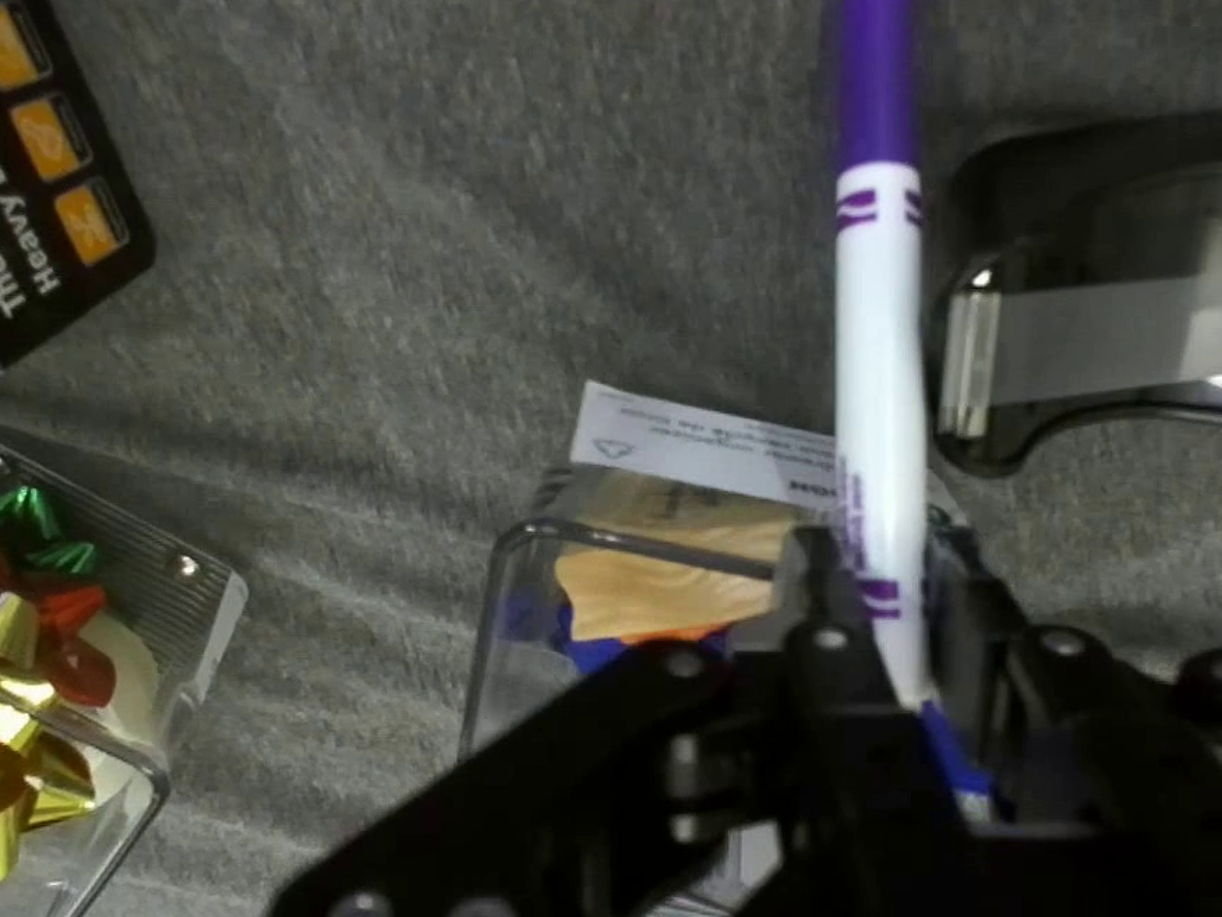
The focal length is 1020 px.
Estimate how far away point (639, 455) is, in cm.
23.2
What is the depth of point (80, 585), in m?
0.27
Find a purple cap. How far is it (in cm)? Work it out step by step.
Position in the image: (880, 133)
Edges: (840, 76), (914, 75)
Size in the image = √((914 - 840)² + (76 - 75)²) = 74 px
Actual size ≈ 1.2 cm
Depth = focal length · actual size / size in the image = 1020 · 1.2 / 74 = 16.5 cm
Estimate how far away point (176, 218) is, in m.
0.24
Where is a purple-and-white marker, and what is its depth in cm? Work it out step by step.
Position in the image: (880, 402)
Edges: (838, 347), (919, 345)
Size in the image = √((919 - 838)² + (347 - 345)²) = 81 px
Actual size ≈ 1.3 cm
Depth = focal length · actual size / size in the image = 1020 · 1.3 / 81 = 16.4 cm
